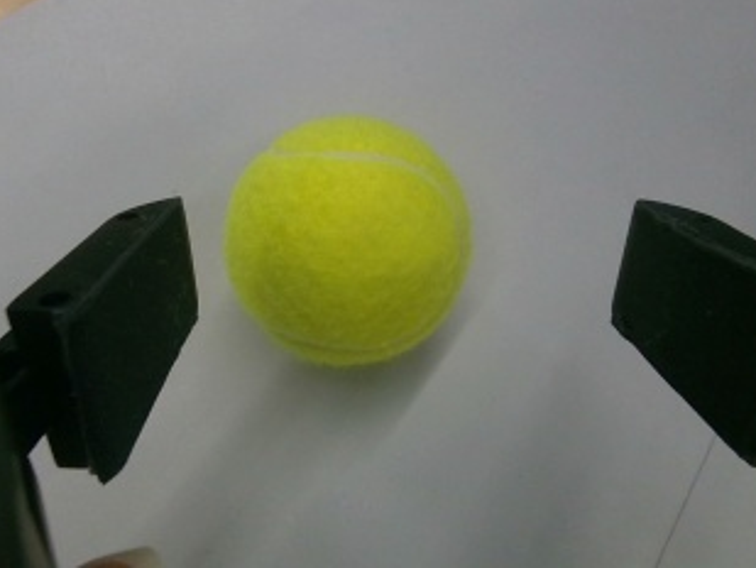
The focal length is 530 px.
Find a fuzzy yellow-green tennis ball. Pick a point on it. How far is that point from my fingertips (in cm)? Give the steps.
Where the fingertips would meet: pixel (395, 251), depth ≈ 10.8 cm
Fuzzy yellow-green tennis ball: pixel (348, 214), depth ≈ 11.6 cm
Forward = object depth − fingertip depth = 11.6 − 10.8 = 0.8 cm
Right of the fingertips ≈ -1.0 cm
Down from the fingertips ≈ -0.8 cm
Straight-line distance = √(forward² + right² + down²) = √(0.8² + (-1.0)² + (-0.8)²) = 1.5 cm
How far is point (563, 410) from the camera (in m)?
0.167
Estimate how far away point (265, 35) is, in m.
0.221
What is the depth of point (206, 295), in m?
0.169
